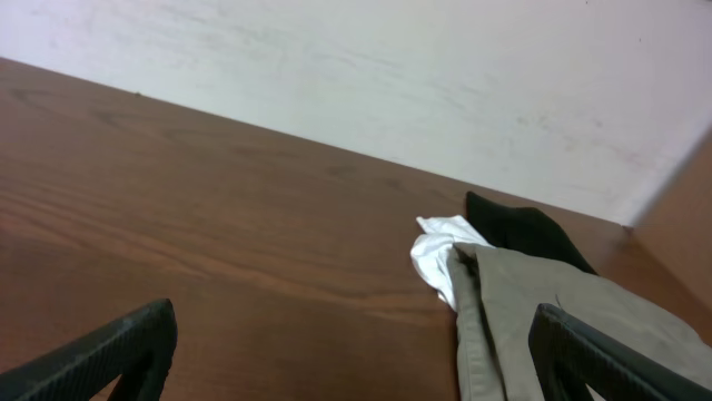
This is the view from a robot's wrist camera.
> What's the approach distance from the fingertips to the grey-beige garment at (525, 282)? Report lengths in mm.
About 197 mm
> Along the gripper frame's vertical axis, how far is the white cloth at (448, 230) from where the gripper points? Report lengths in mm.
Down 159 mm
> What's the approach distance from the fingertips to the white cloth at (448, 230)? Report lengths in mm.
About 337 mm
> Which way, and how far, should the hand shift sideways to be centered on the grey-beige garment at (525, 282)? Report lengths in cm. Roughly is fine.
Right 16 cm
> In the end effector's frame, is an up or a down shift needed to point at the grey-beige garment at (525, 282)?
Down
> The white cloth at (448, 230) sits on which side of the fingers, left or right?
Right
